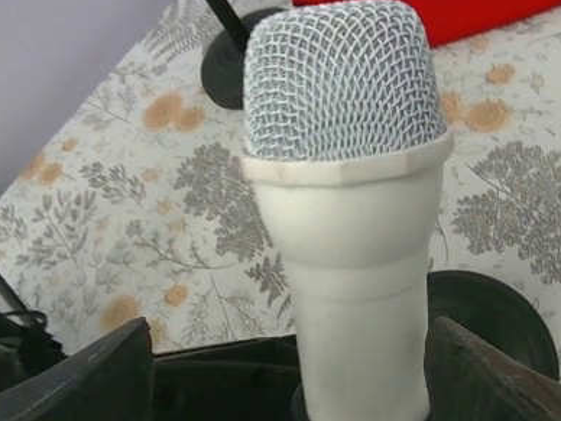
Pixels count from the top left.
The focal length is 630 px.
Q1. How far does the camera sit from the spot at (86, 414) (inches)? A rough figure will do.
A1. It's 4 in away.

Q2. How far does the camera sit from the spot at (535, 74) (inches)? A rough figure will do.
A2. It's 18 in away.

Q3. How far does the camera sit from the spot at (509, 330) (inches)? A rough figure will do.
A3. It's 13 in away.

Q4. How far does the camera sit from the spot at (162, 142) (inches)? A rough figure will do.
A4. It's 24 in away.

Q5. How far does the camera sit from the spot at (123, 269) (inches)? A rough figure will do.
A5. It's 21 in away.

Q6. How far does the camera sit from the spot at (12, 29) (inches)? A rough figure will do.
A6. It's 26 in away.

